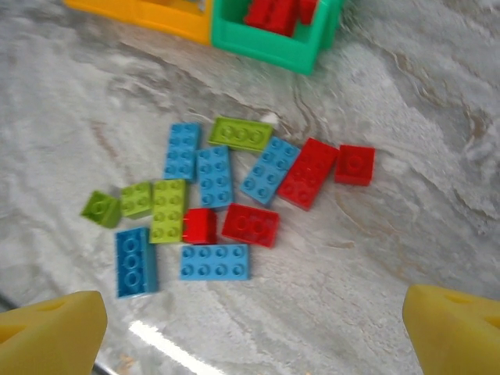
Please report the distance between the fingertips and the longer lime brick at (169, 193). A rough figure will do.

23 centimetres

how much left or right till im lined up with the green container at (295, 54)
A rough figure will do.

Right: 4 centimetres

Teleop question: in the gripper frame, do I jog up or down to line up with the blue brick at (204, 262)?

Down

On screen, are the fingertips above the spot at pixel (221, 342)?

Yes

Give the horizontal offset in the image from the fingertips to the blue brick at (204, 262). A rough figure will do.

Left: 4 centimetres

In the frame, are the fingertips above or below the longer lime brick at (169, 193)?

Below

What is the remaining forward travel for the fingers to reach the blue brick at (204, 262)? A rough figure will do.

15 centimetres

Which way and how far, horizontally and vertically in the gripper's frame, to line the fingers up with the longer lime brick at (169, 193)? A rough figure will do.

Left: 8 centimetres, down: 6 centimetres

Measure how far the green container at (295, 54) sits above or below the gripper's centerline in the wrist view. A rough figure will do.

Up: 6 centimetres

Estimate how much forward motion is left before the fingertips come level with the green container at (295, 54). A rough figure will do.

26 centimetres

